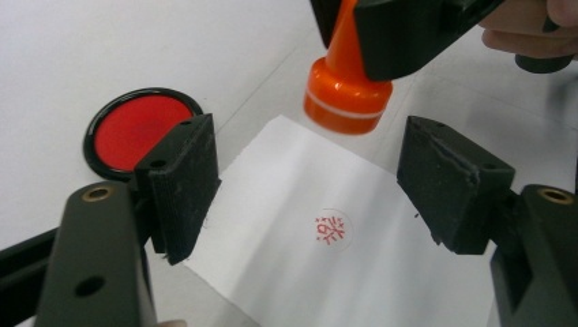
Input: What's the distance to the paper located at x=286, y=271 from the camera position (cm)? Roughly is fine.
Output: 14 centimeters.
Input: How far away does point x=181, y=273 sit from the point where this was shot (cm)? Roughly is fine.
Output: 14 centimeters.
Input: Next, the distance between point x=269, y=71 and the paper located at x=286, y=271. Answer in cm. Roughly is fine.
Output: 14 centimeters.
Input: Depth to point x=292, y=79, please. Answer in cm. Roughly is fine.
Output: 21 centimeters.
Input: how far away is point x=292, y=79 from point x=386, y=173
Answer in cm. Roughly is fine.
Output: 9 centimeters.
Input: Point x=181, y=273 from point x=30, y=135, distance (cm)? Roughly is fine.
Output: 14 centimeters.
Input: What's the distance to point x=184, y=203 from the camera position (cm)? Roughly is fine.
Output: 8 centimeters.
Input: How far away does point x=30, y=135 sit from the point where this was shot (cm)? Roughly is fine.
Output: 18 centimeters.
